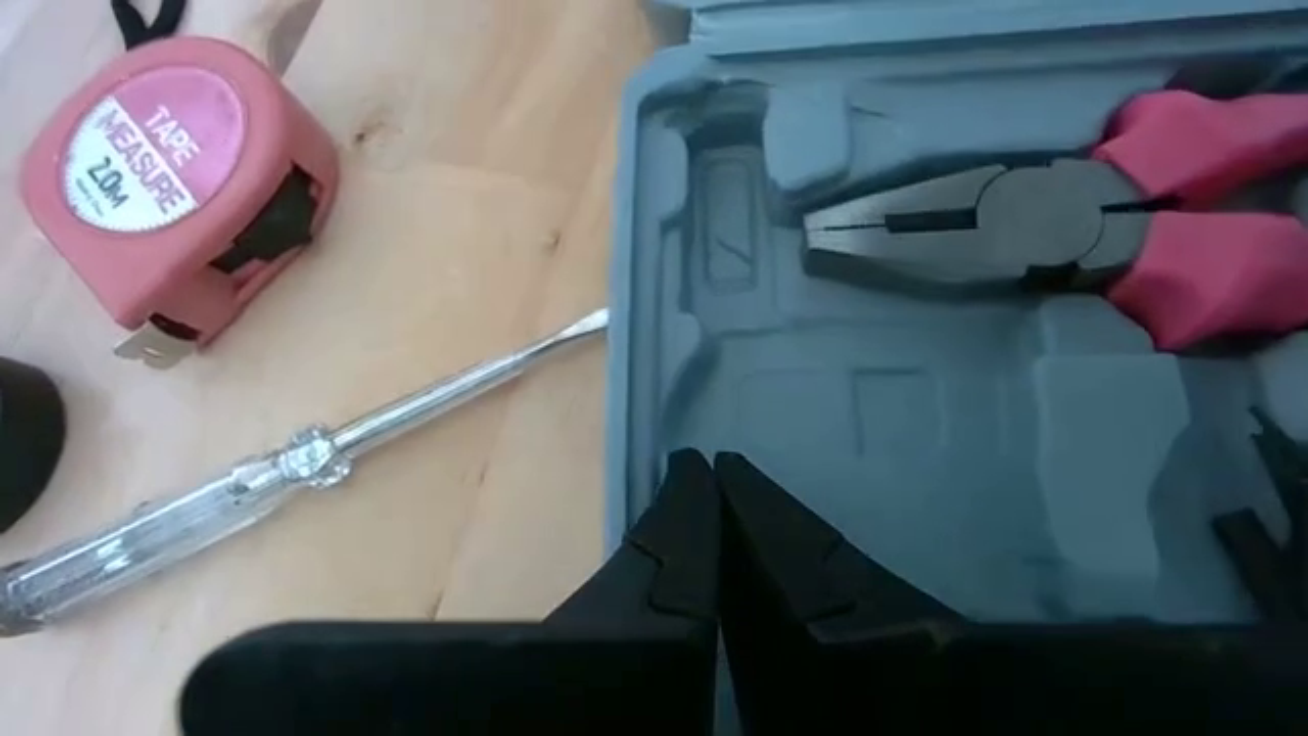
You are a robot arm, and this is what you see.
The tape measure at (178, 164) width? Round it.
roughly 6 cm
Compute the depth of the tape measure at (178, 164) in camera coordinates. Round it.
roughly 13 cm
